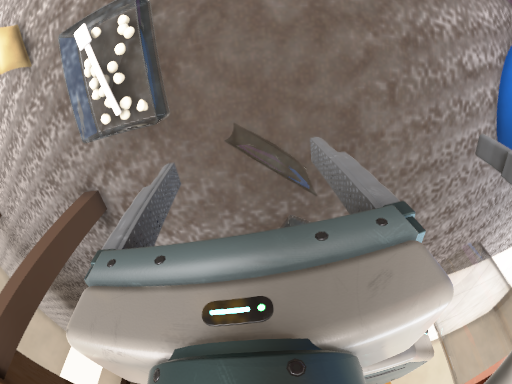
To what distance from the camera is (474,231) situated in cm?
44.3

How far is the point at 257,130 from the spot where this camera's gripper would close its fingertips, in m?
0.142

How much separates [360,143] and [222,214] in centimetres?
28.0

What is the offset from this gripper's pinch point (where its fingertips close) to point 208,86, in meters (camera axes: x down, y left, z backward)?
(-0.125, 0.058, -0.091)

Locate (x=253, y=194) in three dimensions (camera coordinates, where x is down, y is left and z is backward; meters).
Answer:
(0.004, 0.004, -0.393)

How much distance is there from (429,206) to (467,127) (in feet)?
0.648

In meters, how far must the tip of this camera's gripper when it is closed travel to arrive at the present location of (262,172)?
0.166

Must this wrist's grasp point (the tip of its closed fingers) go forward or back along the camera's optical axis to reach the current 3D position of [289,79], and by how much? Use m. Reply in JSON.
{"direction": "forward", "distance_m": 0.083}

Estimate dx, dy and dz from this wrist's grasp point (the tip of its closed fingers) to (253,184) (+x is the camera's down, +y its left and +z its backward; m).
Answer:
(0.016, -0.008, -0.177)

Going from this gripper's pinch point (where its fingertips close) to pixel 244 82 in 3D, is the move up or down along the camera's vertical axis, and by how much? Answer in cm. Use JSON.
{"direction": "up", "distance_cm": 12.8}

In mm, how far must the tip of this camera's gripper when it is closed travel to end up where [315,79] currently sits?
184

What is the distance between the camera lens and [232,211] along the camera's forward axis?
41.5cm

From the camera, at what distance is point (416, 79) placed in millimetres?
266

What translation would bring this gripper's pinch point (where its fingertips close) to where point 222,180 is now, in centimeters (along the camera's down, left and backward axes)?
(0.9, 4.6, -17.4)

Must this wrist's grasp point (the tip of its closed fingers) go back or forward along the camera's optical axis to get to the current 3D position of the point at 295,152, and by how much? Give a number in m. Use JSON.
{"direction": "forward", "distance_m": 0.143}

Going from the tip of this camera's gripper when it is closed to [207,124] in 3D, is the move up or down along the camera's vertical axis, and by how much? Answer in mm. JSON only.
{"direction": "up", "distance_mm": 75}

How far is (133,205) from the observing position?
0.454 feet

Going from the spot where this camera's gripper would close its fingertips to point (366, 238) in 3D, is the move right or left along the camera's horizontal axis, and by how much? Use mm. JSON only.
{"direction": "right", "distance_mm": 49}

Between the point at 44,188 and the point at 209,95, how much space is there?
1.715 ft

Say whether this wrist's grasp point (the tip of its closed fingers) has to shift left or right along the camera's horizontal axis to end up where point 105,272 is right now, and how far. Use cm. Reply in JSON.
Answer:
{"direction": "left", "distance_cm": 4.7}
